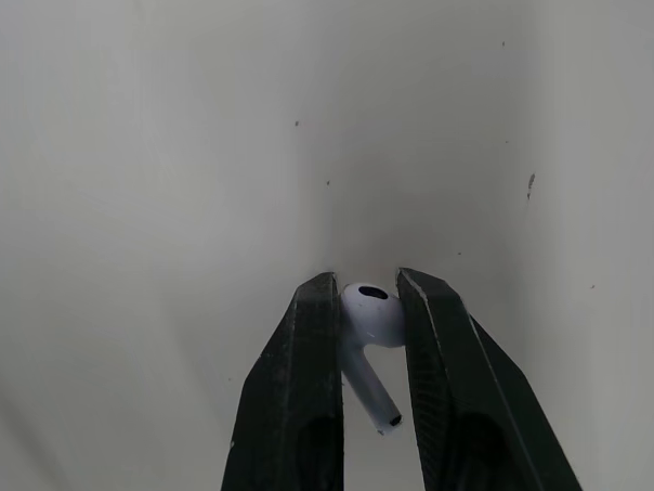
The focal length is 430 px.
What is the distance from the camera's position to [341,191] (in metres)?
0.103

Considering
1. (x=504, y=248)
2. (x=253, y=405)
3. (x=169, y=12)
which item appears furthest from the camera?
(x=504, y=248)

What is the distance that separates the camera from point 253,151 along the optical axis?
9.8 centimetres

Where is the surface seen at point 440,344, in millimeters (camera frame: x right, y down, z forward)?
(18, 16, 68)

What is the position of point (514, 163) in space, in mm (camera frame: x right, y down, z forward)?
(47, -21, 104)

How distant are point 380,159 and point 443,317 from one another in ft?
0.144

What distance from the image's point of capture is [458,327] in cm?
7.1

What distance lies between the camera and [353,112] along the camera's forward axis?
97 mm

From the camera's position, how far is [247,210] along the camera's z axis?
0.103 m

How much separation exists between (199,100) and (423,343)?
70mm

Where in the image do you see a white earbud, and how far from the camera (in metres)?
(370,318), 0.089 metres

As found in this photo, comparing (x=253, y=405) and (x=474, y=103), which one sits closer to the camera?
(x=253, y=405)

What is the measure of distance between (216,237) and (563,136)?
90 millimetres

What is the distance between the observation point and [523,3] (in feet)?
0.296

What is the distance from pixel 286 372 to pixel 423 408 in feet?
0.085

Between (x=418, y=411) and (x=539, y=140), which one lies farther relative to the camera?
(x=539, y=140)

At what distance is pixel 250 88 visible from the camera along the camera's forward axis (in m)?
0.094

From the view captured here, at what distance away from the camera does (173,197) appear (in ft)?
0.333
